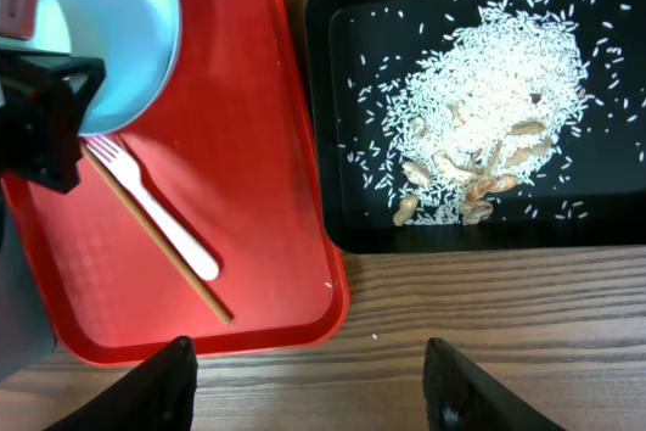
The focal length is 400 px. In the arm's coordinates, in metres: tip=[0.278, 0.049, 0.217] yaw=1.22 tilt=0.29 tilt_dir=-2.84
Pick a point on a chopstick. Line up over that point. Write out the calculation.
Chopstick: pixel (184, 270)
Where the gripper would land: (361, 201)
Offset right in the picture ≈ -0.156 m
Offset up in the picture ≈ -0.070 m
Picture right, in the arm's axes = (cos(yaw), sin(yaw)) = (cos(1.22), sin(1.22)) = (0.344, 0.939)
Picture up, in the arm's axes = (-sin(yaw), cos(yaw)) = (-0.939, 0.344)
Move = offset right · picture right + offset up · picture up = -0.156 · (0.344, 0.939) + (-0.070) · (-0.939, 0.344) = (0.012, -0.171) m
Target = tip + move = (0.278, 0.049) + (0.012, -0.171) = (0.290, -0.122) m
Distance to move = √(0.012² + (-0.171)²) = 0.171 m
Already lined up (within 0.02 m)? 0.171 ≥ 0.02, so no
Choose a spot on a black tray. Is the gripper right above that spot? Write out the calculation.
Black tray: pixel (638, 195)
Where the gripper would land: (361, 201)
Offset right in the picture ≈ 0.189 m
Offset up in the picture ≈ 0.013 m
Picture right, in the arm's axes = (cos(yaw), sin(yaw)) = (cos(1.22), sin(1.22)) = (0.344, 0.939)
Picture up, in the arm's axes = (-sin(yaw), cos(yaw)) = (-0.939, 0.344)
Move = offset right · picture right + offset up · picture up = 0.189 · (0.344, 0.939) + 0.013 · (-0.939, 0.344) = (0.053, 0.182) m
Target = tip + move = (0.278, 0.049) + (0.053, 0.182) = (0.331, 0.231) m
Distance to move = √(0.053² + 0.182²) = 0.190 m
Lined up (within 0.02 m)? 0.190 ≥ 0.02, so no
